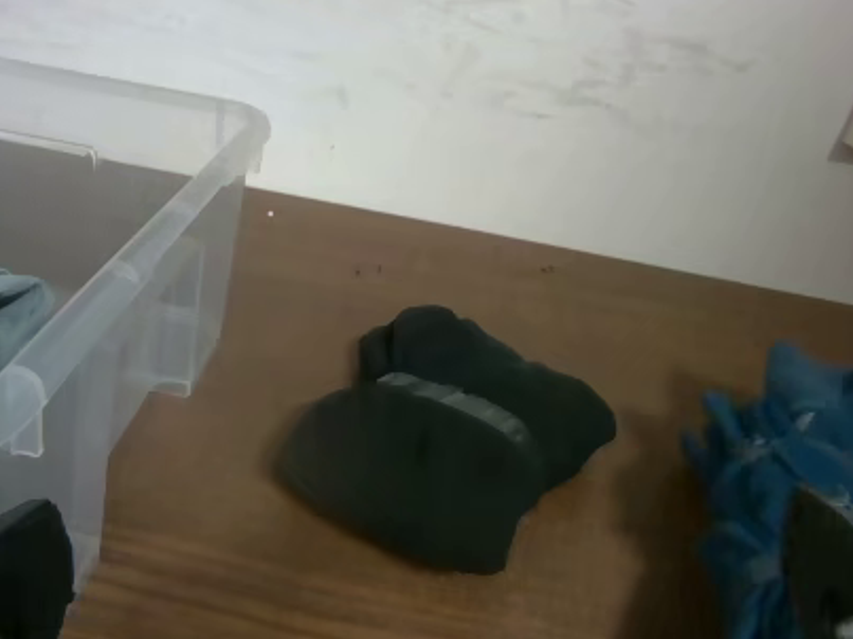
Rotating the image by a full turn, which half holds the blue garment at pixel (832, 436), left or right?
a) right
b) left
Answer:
a) right
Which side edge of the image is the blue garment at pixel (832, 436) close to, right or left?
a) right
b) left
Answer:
a) right
